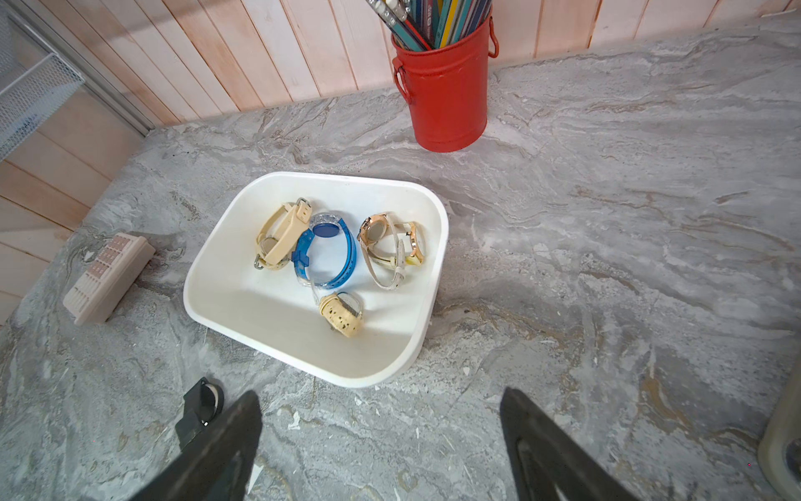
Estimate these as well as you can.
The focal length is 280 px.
1. Measure how far the blue watch @ x=326, y=230 is from the gripper's fingertips. Roughly is fine. Reply in plain English.
Close to 244 mm.
